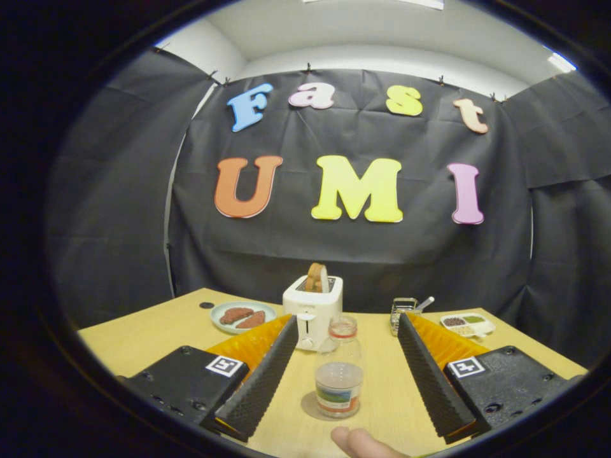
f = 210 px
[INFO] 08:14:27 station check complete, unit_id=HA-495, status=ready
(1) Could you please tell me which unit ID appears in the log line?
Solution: The unit ID in the log line is HA-495.
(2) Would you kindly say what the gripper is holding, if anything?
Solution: Nothing, as its jaws appear open.
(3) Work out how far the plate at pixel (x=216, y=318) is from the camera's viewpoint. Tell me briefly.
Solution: Around 51.8 centimetres.
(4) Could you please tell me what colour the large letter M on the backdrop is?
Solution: The large letter M is yellow.
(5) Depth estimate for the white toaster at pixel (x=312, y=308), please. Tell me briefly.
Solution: Somewhere near 40.3 centimetres.
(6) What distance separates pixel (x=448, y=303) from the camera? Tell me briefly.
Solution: I'd estimate 63.6 centimetres.
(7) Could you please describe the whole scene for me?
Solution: A light wooden table stands in front of a black backdrop with colourful letters spelling "Fast UMI". On the table are a white toaster with bread in it, a clear bottle with a colourful label, a plate of reddish-brown food, a glass container and a white divided tray. The two jaws of a gripper reach in from the bottom, and a person's fingertips show at the lower edge.
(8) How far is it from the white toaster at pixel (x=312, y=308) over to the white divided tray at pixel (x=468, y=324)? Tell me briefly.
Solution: Around 47.0 centimetres, point to point.
